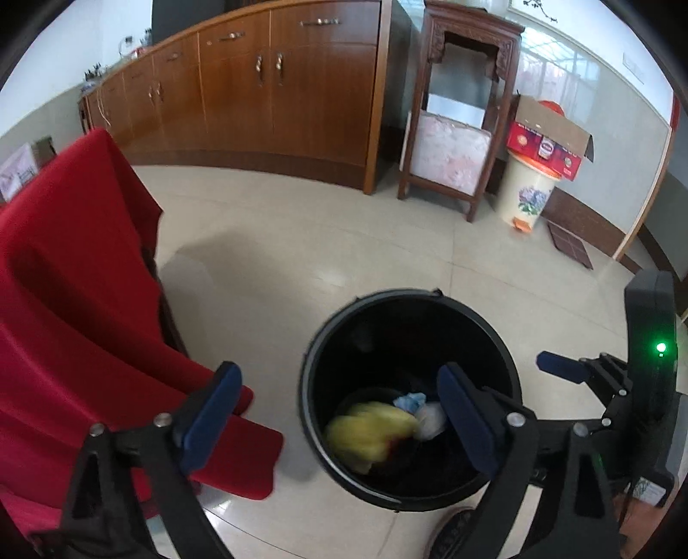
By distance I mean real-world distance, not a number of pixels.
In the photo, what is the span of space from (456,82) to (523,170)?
1.579 feet

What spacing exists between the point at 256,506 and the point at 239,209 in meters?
0.868

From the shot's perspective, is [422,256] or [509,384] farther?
[422,256]

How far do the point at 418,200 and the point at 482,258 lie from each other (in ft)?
1.142

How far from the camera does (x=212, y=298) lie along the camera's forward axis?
1.954 ft

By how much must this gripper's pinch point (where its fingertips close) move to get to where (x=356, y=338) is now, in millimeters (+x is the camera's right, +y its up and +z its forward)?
(25, -23, 205)

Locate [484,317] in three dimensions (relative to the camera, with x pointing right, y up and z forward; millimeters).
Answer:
(379, -61, 599)

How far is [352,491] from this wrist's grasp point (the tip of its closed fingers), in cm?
13.6

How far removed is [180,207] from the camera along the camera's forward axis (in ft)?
2.858

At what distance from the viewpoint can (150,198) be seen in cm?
48.0

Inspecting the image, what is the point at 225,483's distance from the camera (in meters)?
0.195

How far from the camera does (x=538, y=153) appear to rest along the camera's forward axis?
64.5 cm

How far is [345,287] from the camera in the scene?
0.640 metres

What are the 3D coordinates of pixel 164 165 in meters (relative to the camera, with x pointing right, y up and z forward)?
(-1.036, 0.771, 1.195)

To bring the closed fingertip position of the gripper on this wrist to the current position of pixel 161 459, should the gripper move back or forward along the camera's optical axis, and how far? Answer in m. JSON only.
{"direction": "back", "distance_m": 0.078}

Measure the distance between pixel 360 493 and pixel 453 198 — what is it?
1099mm

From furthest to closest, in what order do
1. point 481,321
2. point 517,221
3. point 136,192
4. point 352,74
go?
point 517,221 → point 352,74 → point 136,192 → point 481,321

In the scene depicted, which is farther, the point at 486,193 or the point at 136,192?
the point at 486,193

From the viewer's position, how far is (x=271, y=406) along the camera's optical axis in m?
0.443

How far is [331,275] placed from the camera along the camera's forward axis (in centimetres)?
66.1

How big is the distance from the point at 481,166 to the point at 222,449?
98.5 cm

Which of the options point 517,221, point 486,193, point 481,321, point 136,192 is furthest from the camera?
point 486,193

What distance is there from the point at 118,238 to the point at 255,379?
1.166 ft

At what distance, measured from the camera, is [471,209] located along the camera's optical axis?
32.92 inches

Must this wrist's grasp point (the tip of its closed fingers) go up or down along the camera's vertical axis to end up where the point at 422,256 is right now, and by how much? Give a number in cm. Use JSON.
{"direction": "up", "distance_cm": 14.3}

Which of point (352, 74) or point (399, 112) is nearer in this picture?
point (352, 74)

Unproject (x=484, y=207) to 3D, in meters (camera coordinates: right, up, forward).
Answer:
(0.643, 0.371, 0.968)
